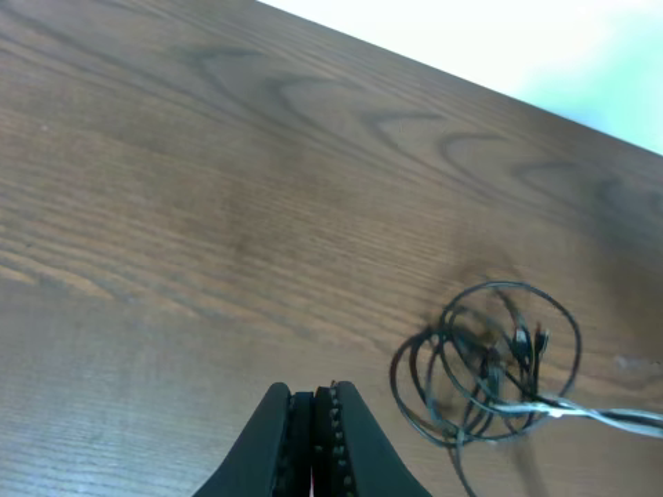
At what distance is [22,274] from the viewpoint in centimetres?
35.3

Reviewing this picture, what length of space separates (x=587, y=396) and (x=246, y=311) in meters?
0.395

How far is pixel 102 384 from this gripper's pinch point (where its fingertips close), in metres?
0.325

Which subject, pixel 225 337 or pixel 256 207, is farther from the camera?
pixel 256 207

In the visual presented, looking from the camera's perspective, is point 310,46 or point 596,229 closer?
point 310,46

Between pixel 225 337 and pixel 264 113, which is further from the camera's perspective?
pixel 264 113

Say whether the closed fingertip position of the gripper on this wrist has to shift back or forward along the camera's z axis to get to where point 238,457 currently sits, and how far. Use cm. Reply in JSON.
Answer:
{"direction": "back", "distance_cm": 3.2}

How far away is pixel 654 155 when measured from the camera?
652 millimetres

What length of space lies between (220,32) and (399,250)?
0.974 feet

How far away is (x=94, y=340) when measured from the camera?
1.180 feet

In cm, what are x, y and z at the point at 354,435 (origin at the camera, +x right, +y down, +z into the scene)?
(0.3, 2.9, 7.0)

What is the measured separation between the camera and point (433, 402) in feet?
1.469

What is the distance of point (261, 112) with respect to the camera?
0.460 meters

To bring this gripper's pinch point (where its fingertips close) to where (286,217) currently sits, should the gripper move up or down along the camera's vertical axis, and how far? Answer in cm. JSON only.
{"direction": "up", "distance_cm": 6.4}

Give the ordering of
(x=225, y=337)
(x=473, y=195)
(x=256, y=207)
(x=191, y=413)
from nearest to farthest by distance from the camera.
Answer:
(x=191, y=413) → (x=225, y=337) → (x=256, y=207) → (x=473, y=195)

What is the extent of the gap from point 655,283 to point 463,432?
34.7cm

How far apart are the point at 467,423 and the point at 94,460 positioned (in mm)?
341

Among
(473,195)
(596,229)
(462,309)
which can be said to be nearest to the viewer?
(462,309)

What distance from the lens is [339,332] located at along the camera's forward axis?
432 millimetres

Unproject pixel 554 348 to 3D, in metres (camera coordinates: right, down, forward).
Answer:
(0.250, 0.112, 0.512)

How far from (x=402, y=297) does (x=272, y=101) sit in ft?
0.800

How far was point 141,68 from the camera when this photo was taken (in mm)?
427

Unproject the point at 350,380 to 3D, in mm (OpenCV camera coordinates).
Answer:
(17, 124, 424)

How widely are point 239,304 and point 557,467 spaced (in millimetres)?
374

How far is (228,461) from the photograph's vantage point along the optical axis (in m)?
0.062

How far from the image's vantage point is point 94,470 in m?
0.339

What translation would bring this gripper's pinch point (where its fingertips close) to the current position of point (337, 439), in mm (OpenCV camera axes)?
(6, -3, -22)
